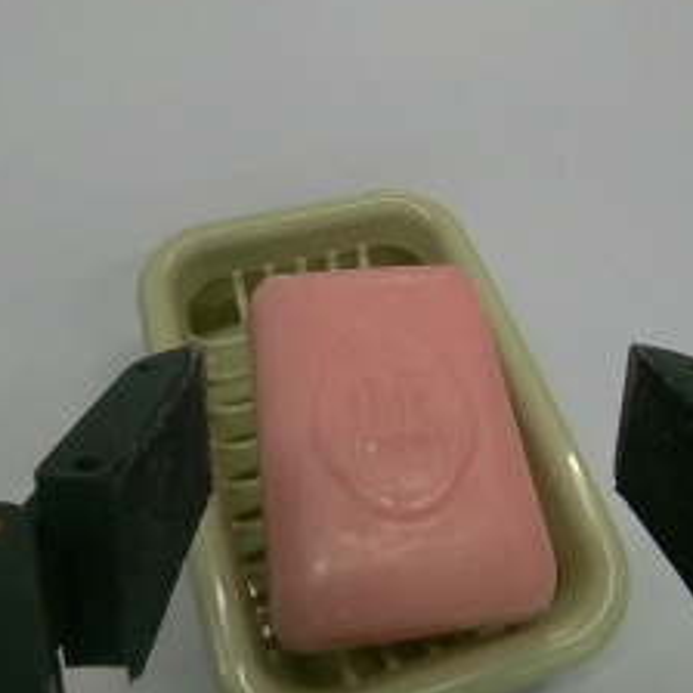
Question: need width of the pink soap bar near column 409, row 549
Answer: About 5.1cm across.

Question: In three-dimensional space, how far apart are the pink soap bar near column 409, row 549 and the pale green plastic soap dish near column 409, row 682?
Answer: Somewhere around 2.5cm.

Question: Sanity check: how long is the pink soap bar near column 409, row 549 really?
Answer: Approximately 7.5cm.

